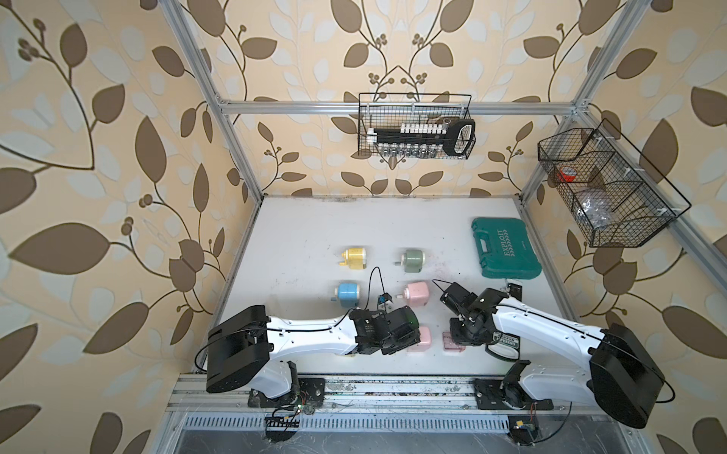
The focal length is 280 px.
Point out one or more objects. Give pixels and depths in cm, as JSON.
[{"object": "clear plastic bag", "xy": [589, 209], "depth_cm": 71.4}, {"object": "black socket holder rail", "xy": [456, 135], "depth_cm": 84.4}]
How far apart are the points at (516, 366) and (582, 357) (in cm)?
27.4
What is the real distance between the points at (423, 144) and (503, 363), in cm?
69.3
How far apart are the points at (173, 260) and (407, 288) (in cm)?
66.6
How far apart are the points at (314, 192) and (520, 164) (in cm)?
86.9
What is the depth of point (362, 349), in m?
0.561
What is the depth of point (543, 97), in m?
0.917
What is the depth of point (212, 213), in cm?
92.6
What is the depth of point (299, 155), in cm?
110.1
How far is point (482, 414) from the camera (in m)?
0.729
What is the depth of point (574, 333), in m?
0.471
